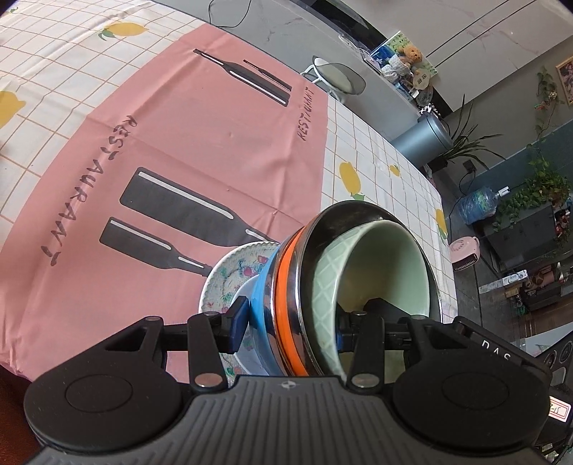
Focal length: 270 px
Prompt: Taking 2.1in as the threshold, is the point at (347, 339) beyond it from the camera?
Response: yes

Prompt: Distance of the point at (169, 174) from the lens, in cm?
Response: roughly 23.2cm

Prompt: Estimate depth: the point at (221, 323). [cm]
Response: roughly 10.7cm

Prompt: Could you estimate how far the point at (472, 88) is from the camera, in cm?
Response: roughly 129.8cm

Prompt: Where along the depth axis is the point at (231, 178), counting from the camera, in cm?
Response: roughly 27.1cm

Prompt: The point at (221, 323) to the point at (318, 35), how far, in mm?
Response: roughly 1496mm

